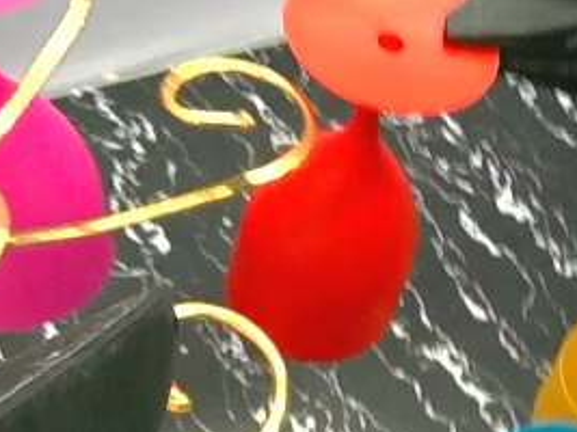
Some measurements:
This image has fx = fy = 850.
In this photo, of the spot at pixel (331, 55) and the spot at pixel (487, 243), the more distant one is the spot at pixel (487, 243).
The camera sees the thin disc @ (390, 35) at a depth of 11.3 in.
Relative to the camera, the spot at pixel (411, 68) sits at a depth of 10.9 in.
In this photo, of the spot at pixel (219, 163) and the spot at pixel (89, 251), the more distant one is the spot at pixel (219, 163).
Checking the spot at pixel (532, 74) against the spot at pixel (392, 400), the farther from the camera turns out to be the spot at pixel (392, 400).
The spot at pixel (411, 68) and the thin disc @ (390, 35) sit about 0.7 in from each other.
The straight-line distance between the spot at pixel (89, 251) and the spot at pixel (392, 400) is 11.3 in.
